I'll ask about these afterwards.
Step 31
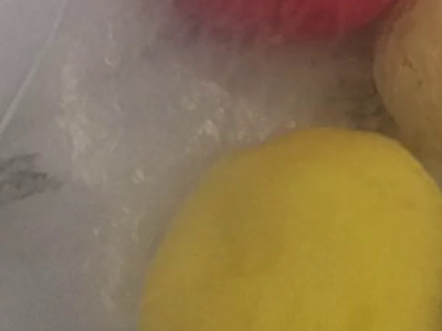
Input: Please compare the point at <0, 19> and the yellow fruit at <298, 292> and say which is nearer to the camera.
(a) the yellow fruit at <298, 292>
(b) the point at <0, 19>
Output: a
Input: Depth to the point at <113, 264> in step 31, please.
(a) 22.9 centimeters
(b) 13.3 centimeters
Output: b
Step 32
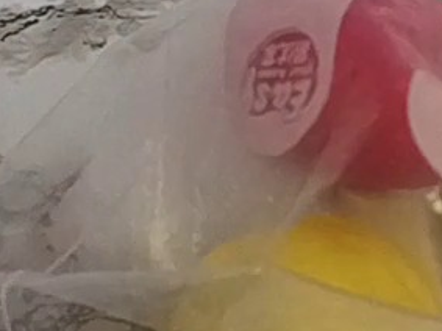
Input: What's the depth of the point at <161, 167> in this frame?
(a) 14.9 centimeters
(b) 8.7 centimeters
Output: a
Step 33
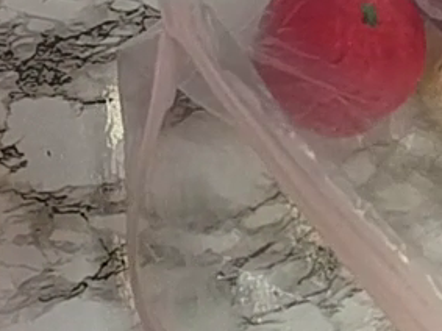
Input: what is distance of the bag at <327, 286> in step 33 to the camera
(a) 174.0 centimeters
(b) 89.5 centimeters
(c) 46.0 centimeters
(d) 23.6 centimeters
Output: d
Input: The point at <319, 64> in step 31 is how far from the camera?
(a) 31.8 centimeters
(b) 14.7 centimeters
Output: b
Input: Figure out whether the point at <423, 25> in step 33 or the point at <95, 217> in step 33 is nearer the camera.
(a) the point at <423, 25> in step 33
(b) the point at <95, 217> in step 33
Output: a
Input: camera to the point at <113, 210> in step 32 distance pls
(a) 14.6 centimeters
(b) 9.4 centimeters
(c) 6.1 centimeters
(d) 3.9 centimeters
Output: a
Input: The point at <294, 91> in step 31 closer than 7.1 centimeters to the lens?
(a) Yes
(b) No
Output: b
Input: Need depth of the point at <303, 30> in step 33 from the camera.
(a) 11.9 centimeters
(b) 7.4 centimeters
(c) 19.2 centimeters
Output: c
